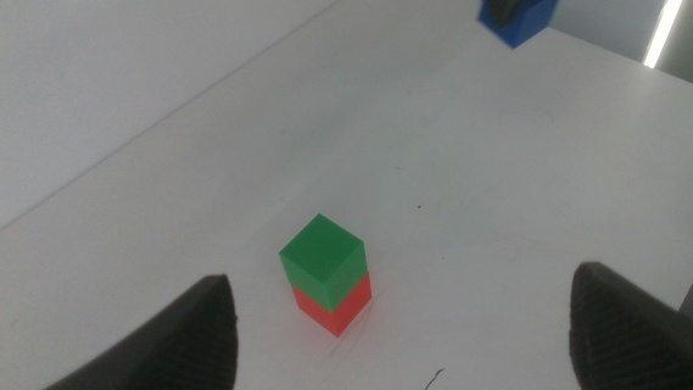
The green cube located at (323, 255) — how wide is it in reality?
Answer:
I'd put it at 6.4 centimetres.
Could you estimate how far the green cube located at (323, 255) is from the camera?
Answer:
Depth: 43.5 centimetres.
